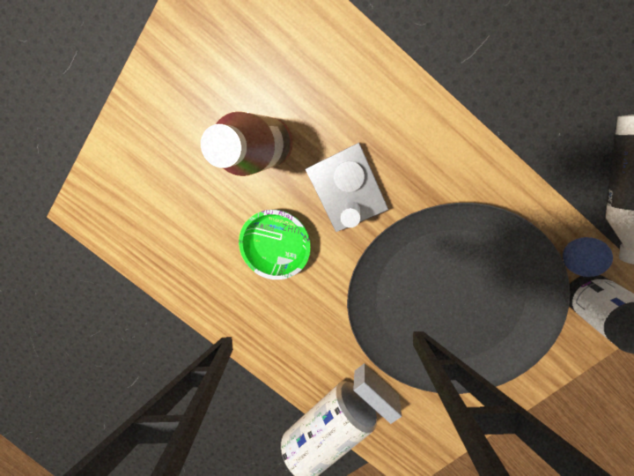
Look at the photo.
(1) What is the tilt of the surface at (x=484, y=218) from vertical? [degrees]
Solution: 64°.
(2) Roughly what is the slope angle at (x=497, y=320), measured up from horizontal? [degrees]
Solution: 0°.
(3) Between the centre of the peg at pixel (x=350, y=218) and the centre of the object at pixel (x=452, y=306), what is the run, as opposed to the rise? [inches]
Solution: 6.1in.
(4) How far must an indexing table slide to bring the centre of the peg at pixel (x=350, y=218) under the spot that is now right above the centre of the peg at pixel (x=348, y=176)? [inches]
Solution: 1.4in.
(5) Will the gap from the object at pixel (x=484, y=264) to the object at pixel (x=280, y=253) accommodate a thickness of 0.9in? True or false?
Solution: True.
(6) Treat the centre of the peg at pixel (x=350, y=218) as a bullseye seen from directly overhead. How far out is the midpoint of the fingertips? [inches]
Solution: 0.3in.
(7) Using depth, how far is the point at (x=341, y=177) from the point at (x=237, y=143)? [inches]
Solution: 5.1in.
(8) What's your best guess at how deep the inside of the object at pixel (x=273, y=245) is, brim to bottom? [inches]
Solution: 0.7in.
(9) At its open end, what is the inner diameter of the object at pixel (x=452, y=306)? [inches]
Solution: 9.1in.
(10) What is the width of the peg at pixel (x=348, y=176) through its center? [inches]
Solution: 1.2in.
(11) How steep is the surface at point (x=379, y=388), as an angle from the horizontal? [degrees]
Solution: 90°.
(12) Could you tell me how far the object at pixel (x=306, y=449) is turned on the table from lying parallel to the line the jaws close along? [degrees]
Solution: 49°.
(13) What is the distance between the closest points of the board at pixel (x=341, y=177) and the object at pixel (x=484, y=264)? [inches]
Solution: 0.6in.
